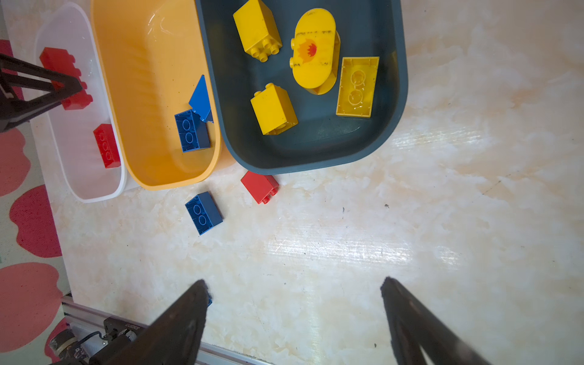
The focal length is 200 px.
Operator: How far in the gripper's pointing direction does the upturned flat brick lie beyond the fingertips, in meters? Answer in JSON.
Robot: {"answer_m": 0.14}
Operator: how far left right up down to get on the upturned flat brick
I need it in meters. Answer in JSON. Positive means right and up.
Robot: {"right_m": 0.06, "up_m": 0.07}
